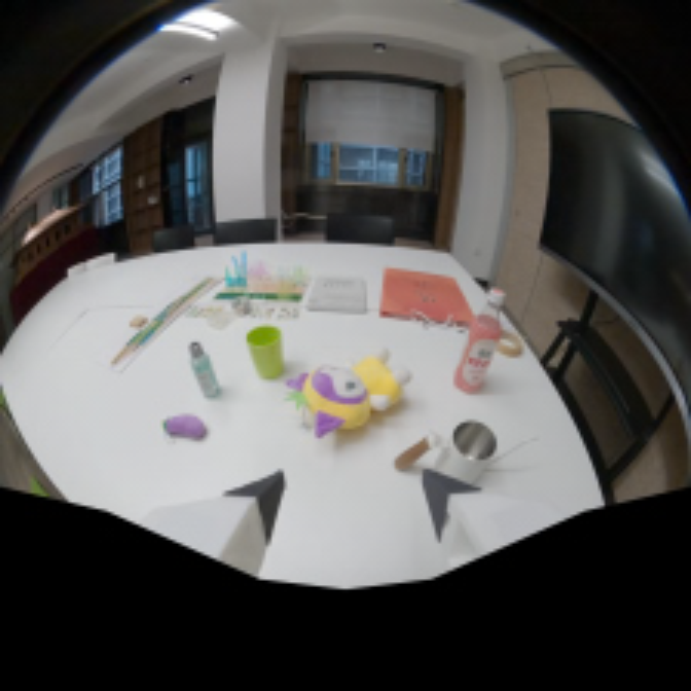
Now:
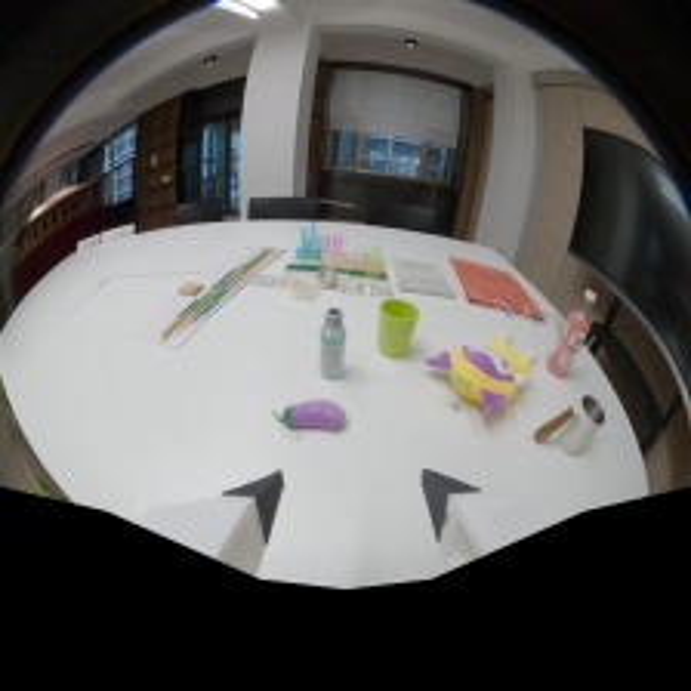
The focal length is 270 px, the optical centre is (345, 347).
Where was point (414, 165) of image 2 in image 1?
[393, 172]
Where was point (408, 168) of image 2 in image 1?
[387, 175]
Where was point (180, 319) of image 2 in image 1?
[125, 348]
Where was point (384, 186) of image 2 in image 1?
[363, 196]
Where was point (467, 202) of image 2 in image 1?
[446, 205]
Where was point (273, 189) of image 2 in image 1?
[245, 210]
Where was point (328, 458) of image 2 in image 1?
[187, 459]
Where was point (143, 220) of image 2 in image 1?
[133, 242]
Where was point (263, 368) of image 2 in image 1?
[167, 389]
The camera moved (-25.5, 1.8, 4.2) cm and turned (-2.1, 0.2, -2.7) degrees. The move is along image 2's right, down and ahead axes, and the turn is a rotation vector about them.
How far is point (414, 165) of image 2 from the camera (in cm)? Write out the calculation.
Same point in image 1: (393, 172)
Lens distortion: too large to triangulate
Depth: about 382.6 cm
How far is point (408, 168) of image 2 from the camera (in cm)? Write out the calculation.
Same point in image 1: (387, 175)
Lens distortion: too large to triangulate
Depth: about 387.9 cm
